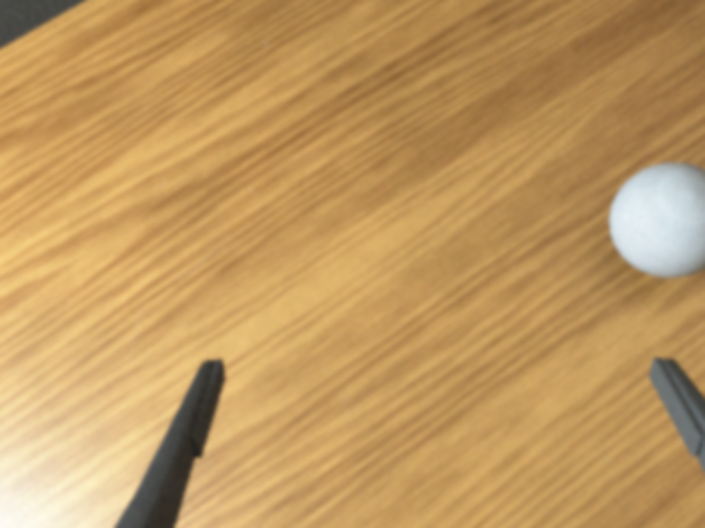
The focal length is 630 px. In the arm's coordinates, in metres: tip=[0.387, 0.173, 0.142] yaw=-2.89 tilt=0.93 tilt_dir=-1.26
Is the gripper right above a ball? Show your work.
Ball: pixel (672, 219)
Where the gripper would land if lowered vertically: (438, 439)
Gap right in the picture ≈ 0.110 m
Gap up in the picture ≈ 0.089 m
Picture right, in the arm's axes = (cos(yaw), sin(yaw)) = (cos(-2.89), sin(-2.89)) = (-0.969, -0.249)
Picture up, in the arm's axes = (-sin(yaw), cos(yaw)) = (0.249, -0.969)
Move = gap right × picture right + gap up × picture up = 0.110 × (-0.969, -0.249) + 0.089 × (0.249, -0.969) = (-0.084, -0.114) m
New position = tip + move = (0.387, 0.173) + (-0.084, -0.114) = (0.303, 0.059) m
Length of the move = √((-0.084)² + (-0.114)²) = 0.142 m
Lined up (within 0.02 m)? 0.142 ≥ 0.02, so no
